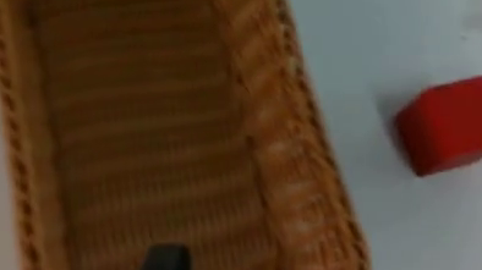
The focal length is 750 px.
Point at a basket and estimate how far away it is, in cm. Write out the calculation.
Location: (160, 116)
Endpoints: (7, 150), (316, 106)
Apparent span = √((316 - 7)² + (150 - 106)²) = 312 px
Physical span ≈ 18.3 cm
Distance from the camera = focal length × physical span / apparent span = 750 × 18.3 / 312 = 44.0 cm
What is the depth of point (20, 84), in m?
0.418
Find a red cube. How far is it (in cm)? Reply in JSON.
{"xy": [454, 124], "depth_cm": 49.1}
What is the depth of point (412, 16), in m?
0.584
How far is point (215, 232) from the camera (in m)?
0.458
